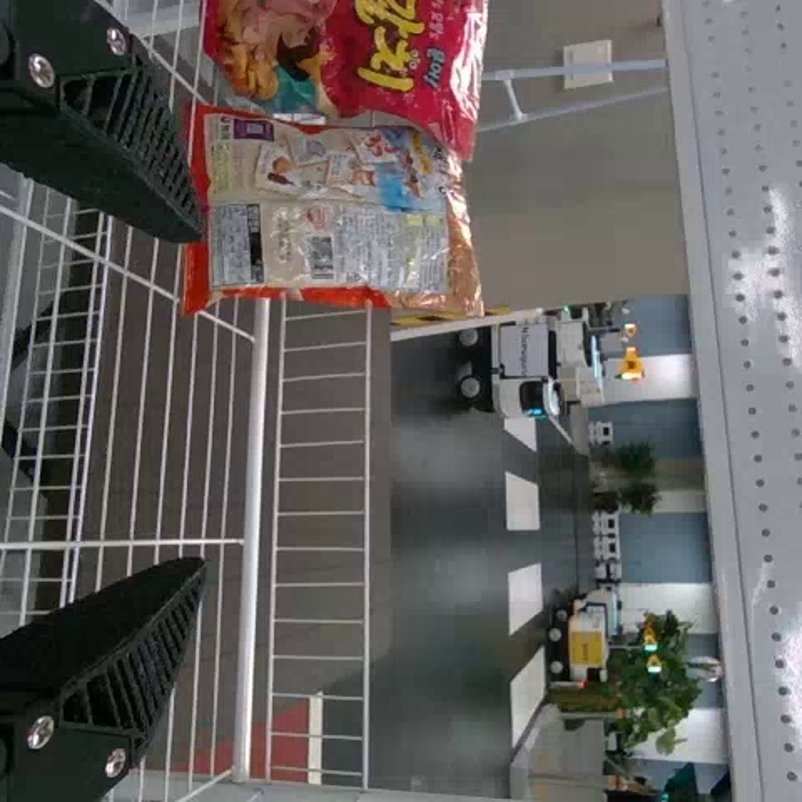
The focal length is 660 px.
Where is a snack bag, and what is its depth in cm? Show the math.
Position in the image: (405, 59)
Endpoints: (229, 79), (480, 79)
Size in pixels = 480 - 229 = 251 px
Actual size ≈ 19.5 cm
Distance from the camera = focal length * actual size / size in pixels = 660 * 19.5 / 251 = 51.3 cm
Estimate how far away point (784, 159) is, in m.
0.470
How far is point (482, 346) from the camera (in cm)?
450.5
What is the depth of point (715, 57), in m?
0.497
